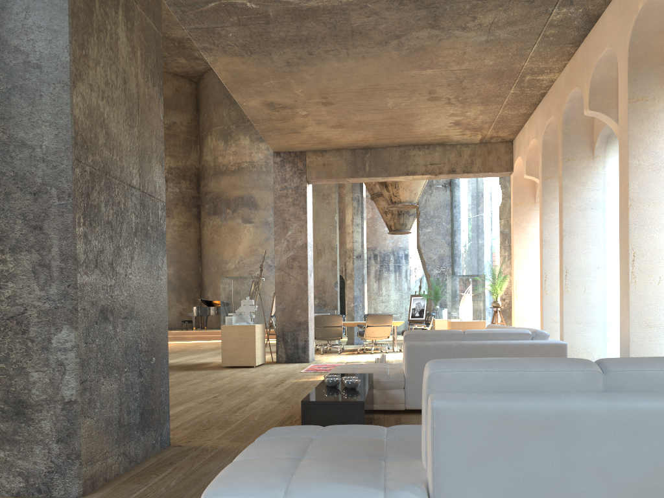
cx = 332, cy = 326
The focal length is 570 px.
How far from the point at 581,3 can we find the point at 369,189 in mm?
14001

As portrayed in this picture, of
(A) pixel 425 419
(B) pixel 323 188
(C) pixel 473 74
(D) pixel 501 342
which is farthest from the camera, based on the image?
(B) pixel 323 188

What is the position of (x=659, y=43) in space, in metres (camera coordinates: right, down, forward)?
(2.92, -2.52, 5.08)

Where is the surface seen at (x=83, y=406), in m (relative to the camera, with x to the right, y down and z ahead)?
(-1.21, 0.39, 2.79)

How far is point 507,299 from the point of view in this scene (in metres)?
14.2

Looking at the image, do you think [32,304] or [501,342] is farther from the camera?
[501,342]

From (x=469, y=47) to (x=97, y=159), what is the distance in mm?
4970

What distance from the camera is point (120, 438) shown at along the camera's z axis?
3154 mm

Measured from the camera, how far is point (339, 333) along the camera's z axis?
1257 centimetres

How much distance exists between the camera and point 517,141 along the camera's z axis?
958cm

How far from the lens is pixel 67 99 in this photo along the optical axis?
272 cm

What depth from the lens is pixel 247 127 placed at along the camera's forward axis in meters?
24.1

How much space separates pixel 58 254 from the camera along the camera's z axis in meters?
2.74

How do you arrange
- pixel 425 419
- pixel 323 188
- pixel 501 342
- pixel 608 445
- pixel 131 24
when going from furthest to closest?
pixel 323 188, pixel 501 342, pixel 131 24, pixel 425 419, pixel 608 445

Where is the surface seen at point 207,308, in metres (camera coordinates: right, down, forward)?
(-5.01, -0.69, 22.87)

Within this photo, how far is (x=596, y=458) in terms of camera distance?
1578mm

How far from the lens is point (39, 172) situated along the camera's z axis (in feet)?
9.00

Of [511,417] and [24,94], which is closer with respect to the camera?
[511,417]

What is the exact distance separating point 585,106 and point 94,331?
5.75 metres

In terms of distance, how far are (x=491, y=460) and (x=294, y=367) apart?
7931 millimetres

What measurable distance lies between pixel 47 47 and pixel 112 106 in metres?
0.44

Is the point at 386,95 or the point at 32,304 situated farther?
the point at 386,95

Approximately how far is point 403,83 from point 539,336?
164 inches
